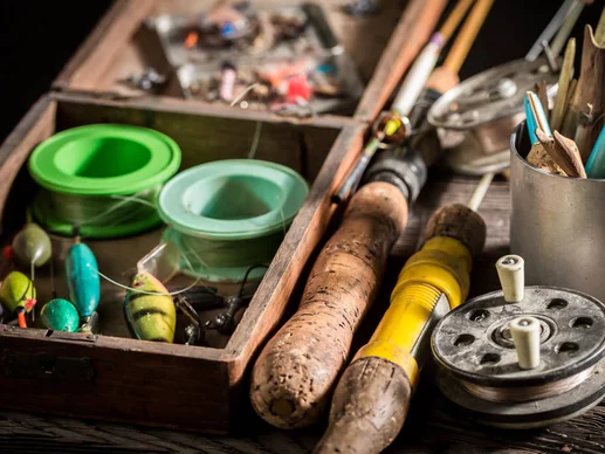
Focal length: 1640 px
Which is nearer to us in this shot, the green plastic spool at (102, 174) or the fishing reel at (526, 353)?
the fishing reel

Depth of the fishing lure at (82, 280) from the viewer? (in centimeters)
84.7 cm

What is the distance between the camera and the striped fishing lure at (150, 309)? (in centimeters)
81.6 cm

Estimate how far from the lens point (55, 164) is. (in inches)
36.2 in

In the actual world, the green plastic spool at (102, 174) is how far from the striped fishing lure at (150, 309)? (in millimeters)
167 mm

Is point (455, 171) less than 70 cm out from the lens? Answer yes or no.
no

